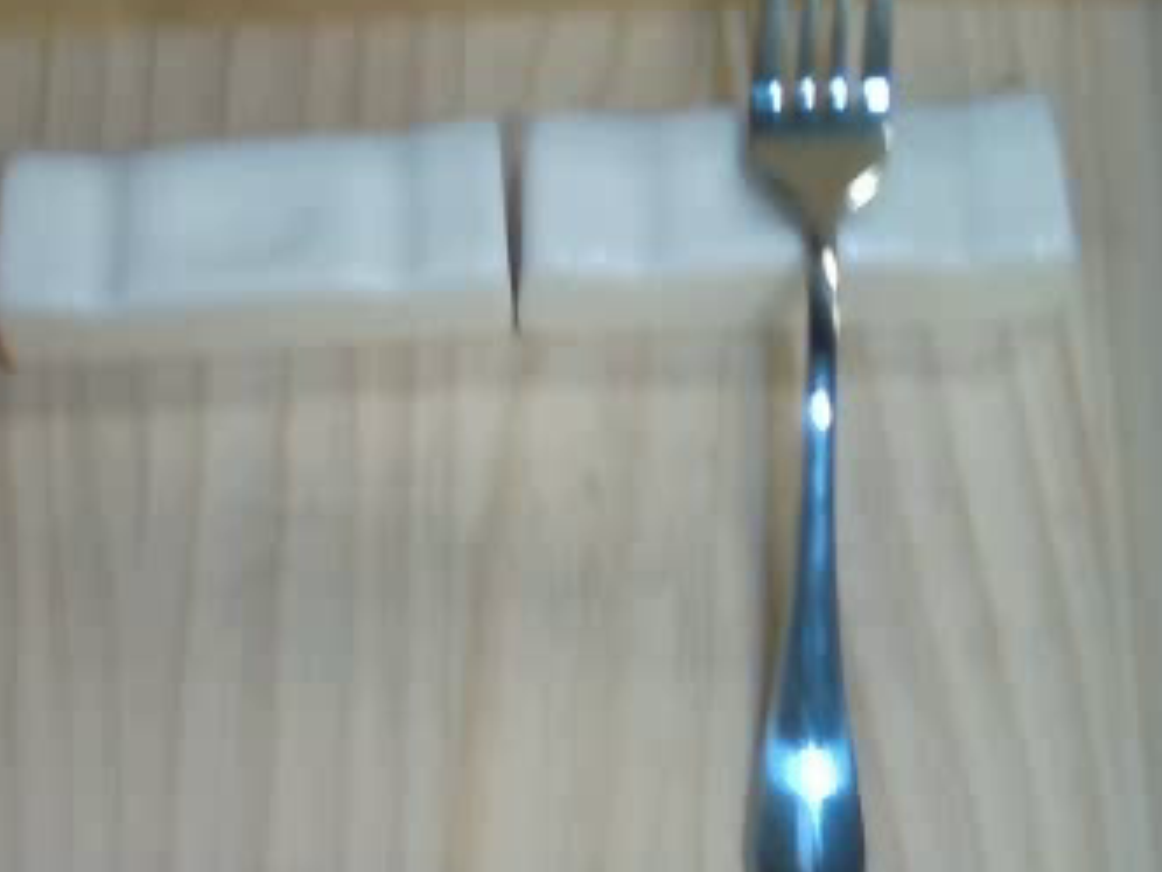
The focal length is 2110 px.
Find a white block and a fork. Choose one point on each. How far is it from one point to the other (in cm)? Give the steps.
White block: at (348, 232), depth: about 42.5 cm
Fork: at (813, 106), depth: about 41.4 cm
Offset across the image: about 9.2 cm
Depth offset = 42.5 - 41.4 = 1.1 cm
Total distance = sqrt(offset across the image^2 + depth offset^2) = sqrt(9.2^2 + 1.1^2) = 9.3 cm
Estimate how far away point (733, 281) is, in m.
0.415
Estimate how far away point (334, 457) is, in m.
0.431
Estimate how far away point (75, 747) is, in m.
0.418
